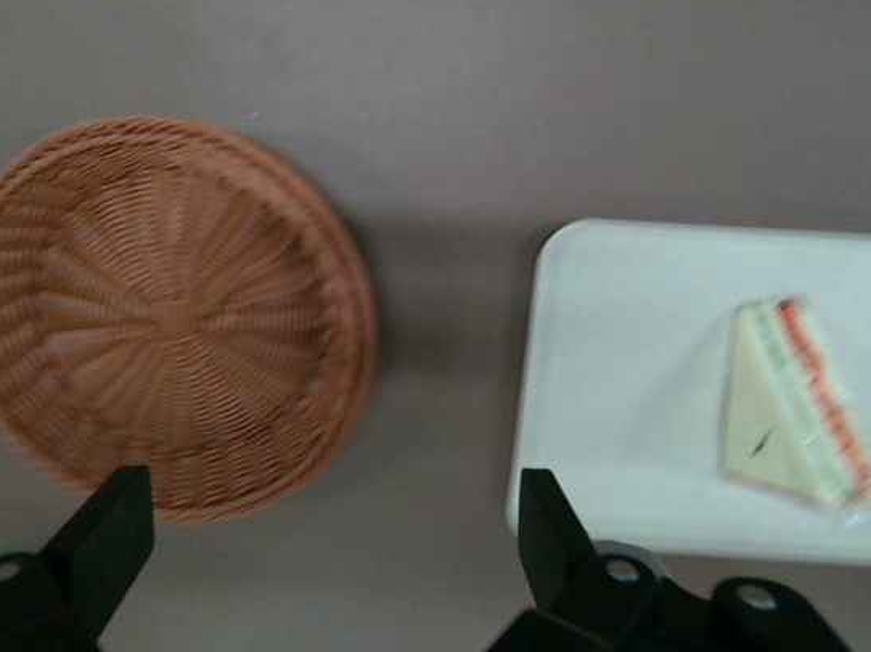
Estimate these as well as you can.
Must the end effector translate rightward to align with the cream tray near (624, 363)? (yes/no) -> yes
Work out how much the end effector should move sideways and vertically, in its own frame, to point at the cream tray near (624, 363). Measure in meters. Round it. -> 0.20 meters to the right and 0.07 meters down
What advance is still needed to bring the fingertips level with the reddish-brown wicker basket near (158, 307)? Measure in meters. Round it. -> 0.30 meters
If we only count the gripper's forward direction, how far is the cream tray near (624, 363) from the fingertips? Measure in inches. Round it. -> 12 inches
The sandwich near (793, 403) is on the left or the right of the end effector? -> right
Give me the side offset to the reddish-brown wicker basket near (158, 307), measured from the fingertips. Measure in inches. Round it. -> 6 inches to the left
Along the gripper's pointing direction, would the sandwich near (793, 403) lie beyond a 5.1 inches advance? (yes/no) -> yes
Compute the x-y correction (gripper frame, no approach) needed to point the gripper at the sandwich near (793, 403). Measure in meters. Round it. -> 0.28 meters to the right and 0.07 meters down
